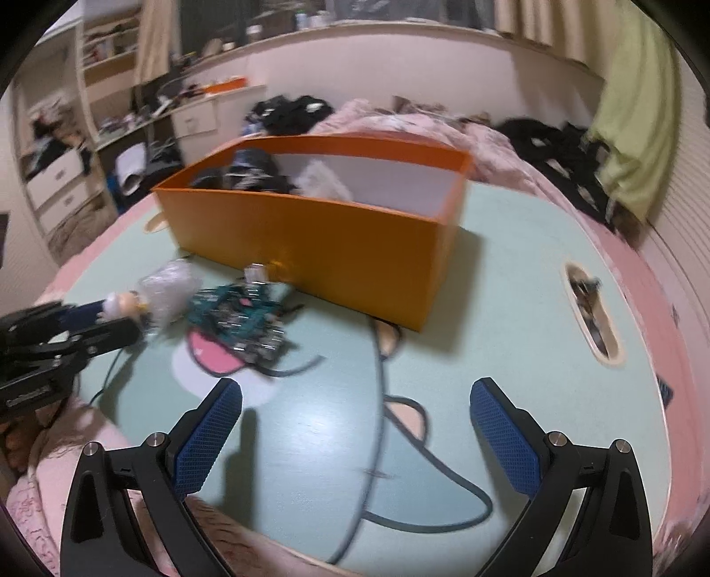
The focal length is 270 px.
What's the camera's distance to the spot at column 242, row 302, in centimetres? 14.7
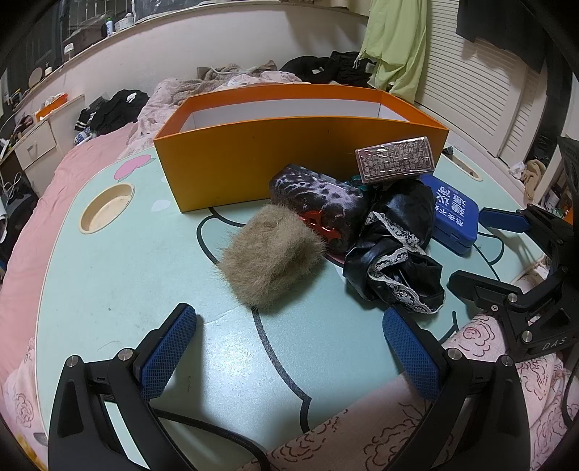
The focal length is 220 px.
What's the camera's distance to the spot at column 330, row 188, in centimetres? 14.1
